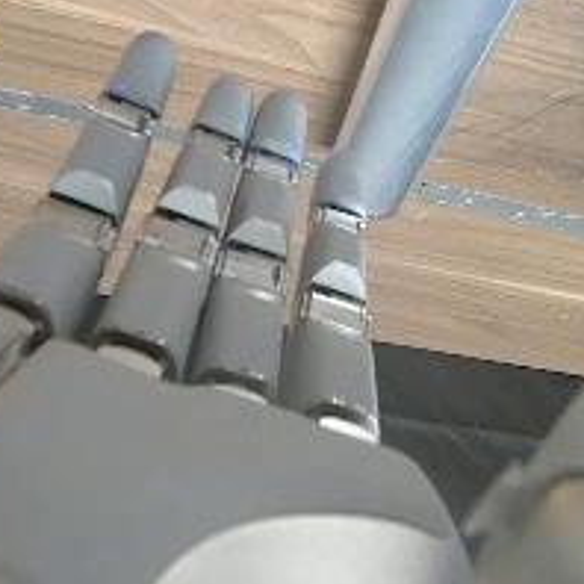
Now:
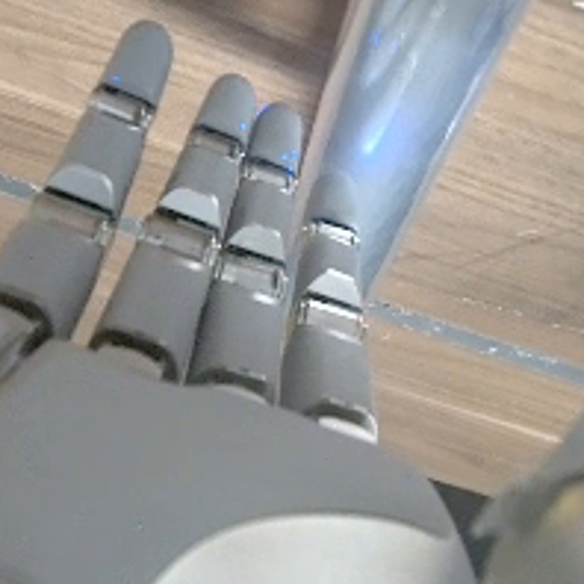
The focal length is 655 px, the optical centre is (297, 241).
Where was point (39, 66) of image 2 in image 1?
out of view
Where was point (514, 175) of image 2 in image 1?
[554, 38]
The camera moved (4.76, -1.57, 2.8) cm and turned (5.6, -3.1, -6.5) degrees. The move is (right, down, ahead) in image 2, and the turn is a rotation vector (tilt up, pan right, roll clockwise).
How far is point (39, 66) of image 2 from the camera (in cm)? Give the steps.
Match in image 1: out of view, so can't triangulate
Depth ≈ 25.2 cm
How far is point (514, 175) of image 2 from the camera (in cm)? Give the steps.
Match in image 1: (554, 38)
Lens distortion: small, but non-square pixels can throw off triangulation
Depth ≈ 24.7 cm
